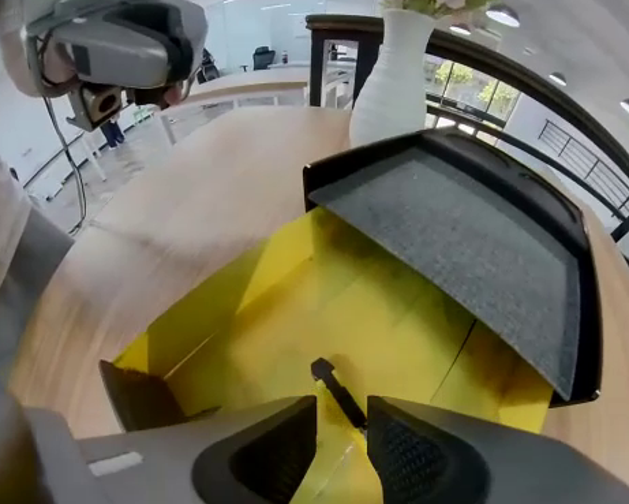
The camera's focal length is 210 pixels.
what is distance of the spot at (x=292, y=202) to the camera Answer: 26.6cm
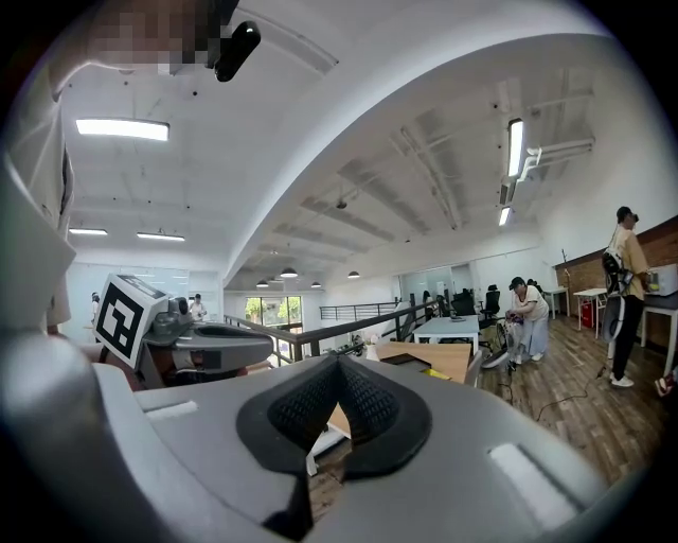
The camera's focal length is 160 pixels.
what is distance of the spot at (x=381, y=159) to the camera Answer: 251.5cm
